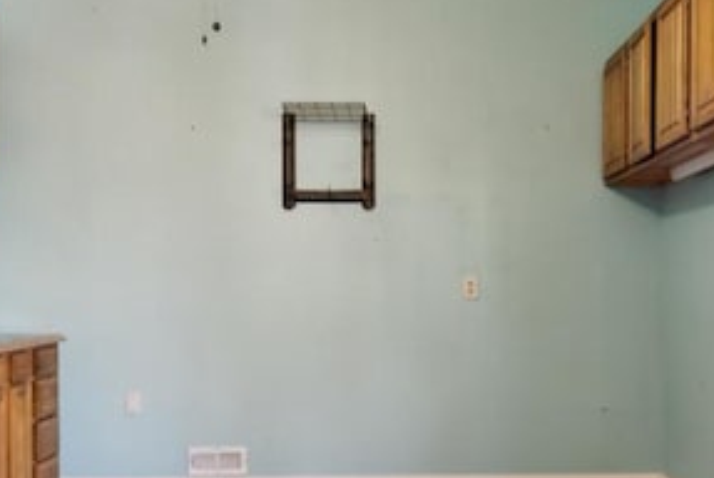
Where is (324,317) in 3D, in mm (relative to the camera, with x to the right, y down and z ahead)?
(-158, 431, 4127)

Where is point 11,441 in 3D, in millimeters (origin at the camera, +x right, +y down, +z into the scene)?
(-1587, 955, 3708)

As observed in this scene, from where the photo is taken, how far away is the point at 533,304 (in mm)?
4029

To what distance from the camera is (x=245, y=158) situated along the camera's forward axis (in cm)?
420

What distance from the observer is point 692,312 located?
3.50 m

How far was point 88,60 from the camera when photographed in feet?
14.1

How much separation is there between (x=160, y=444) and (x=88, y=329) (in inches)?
28.4

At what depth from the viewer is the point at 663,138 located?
306 centimetres

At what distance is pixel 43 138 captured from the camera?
430cm

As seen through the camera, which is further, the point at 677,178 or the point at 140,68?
the point at 140,68

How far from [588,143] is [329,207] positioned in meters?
1.46

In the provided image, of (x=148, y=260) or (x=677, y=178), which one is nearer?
(x=677, y=178)

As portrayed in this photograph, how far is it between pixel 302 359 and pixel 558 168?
68.6 inches

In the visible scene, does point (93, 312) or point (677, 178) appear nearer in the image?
point (677, 178)

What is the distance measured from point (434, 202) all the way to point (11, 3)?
2479mm

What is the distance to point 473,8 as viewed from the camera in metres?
4.13

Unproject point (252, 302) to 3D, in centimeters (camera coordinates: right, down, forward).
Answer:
(-54, 35, 416)

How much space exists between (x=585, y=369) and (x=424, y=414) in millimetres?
917

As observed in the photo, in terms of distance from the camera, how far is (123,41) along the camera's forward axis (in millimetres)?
4289

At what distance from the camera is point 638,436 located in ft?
12.9

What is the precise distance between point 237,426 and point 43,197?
5.24ft
